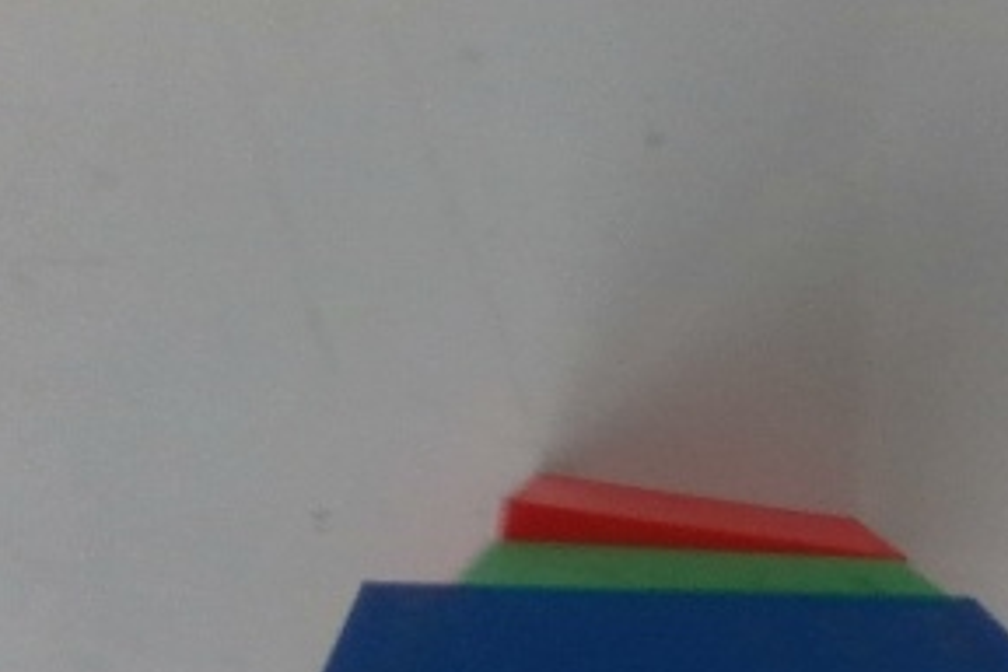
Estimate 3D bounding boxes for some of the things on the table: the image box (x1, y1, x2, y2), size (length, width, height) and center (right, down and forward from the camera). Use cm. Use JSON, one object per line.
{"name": "red block", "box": [500, 476, 903, 560], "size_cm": [5.5, 0.8, 1.7], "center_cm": [2.8, 2.6, 22.2]}

